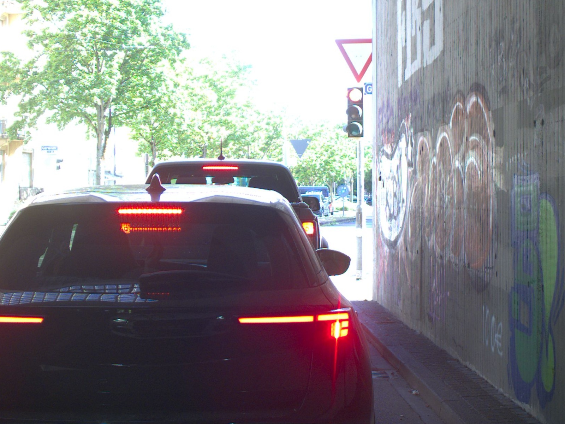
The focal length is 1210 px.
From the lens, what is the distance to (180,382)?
4283 mm

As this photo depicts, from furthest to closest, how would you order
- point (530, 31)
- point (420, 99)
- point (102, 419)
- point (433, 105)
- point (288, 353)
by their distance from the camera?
point (420, 99), point (433, 105), point (530, 31), point (288, 353), point (102, 419)

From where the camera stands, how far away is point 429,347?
11234mm

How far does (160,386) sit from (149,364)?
0.10 m

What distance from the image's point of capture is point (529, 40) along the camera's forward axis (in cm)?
789

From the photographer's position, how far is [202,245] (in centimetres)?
471

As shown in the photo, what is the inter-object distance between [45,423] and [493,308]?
5.46 meters

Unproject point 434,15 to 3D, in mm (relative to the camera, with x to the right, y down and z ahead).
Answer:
(1461, -1879, 11652)

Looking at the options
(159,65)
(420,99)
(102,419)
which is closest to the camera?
(102,419)

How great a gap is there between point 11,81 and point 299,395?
53356 mm

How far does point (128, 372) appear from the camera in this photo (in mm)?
4209

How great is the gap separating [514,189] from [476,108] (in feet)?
4.53

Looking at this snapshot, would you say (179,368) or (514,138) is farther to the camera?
(514,138)

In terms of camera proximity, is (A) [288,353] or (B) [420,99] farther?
(B) [420,99]

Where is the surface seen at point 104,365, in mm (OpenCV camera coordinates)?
(-633, 541, 4301)

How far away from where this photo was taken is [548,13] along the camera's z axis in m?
7.38

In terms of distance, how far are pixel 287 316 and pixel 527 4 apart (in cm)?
416

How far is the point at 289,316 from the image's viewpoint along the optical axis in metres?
4.42

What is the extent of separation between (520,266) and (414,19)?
557 centimetres

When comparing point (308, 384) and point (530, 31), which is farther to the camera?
point (530, 31)

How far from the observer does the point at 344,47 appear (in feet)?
63.4

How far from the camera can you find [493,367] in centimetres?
901

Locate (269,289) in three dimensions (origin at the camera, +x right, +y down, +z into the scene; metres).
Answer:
(-0.05, 0.29, 4.54)
